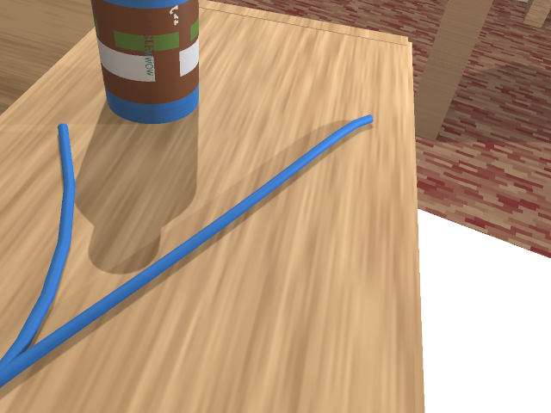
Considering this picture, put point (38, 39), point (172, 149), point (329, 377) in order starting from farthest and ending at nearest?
point (38, 39), point (172, 149), point (329, 377)

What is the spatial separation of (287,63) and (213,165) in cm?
14.0

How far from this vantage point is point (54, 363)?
0.646ft

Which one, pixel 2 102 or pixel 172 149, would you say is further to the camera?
pixel 2 102

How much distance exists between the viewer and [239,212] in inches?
10.29

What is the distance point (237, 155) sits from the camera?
30.2 centimetres

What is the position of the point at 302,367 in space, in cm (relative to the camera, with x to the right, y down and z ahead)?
(1.1, 6.8, 20.7)

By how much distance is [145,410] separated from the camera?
0.187 m

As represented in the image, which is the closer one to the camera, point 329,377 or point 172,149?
point 329,377

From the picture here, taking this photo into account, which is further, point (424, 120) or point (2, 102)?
point (424, 120)

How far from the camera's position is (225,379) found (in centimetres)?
20.0

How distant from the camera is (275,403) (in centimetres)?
19.5

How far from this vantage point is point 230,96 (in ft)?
1.140

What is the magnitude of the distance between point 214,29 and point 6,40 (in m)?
0.278

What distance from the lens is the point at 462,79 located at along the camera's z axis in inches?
85.67

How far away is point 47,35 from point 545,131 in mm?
1938

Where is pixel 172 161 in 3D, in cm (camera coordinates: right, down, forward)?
(-6.1, -2.7, 29.2)

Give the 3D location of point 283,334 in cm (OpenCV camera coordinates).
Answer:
(0.4, 5.6, 21.7)

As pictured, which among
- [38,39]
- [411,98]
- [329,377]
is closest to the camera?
[329,377]

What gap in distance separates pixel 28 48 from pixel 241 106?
0.335m

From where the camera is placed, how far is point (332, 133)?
0.320 meters

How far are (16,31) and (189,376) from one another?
486mm

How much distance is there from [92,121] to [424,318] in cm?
35.9
